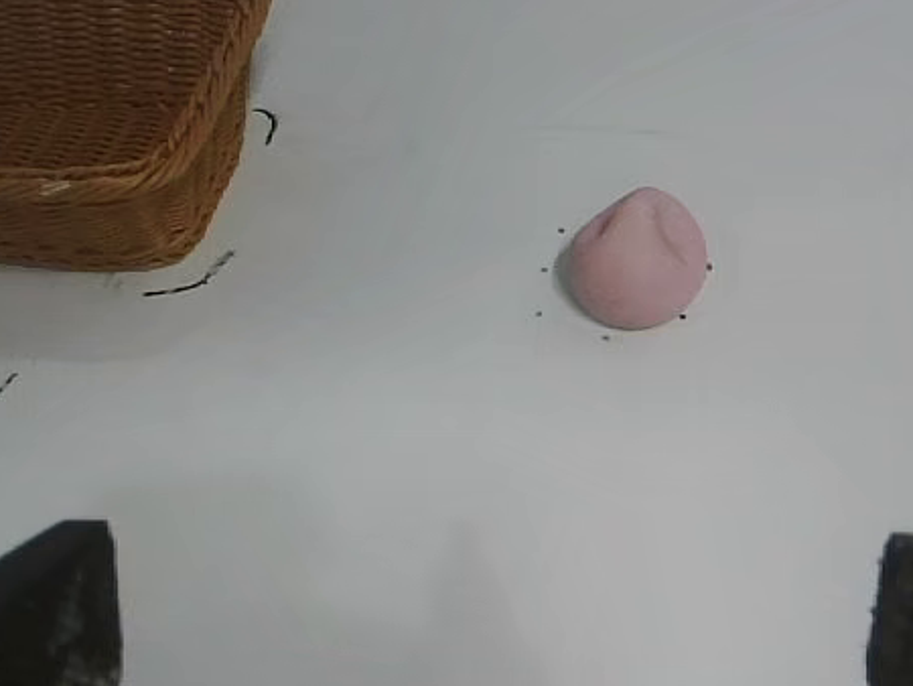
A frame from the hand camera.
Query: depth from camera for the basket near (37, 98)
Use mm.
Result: 613 mm
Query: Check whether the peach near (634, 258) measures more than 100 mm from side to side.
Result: no
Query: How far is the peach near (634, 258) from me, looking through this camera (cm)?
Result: 45.4 cm
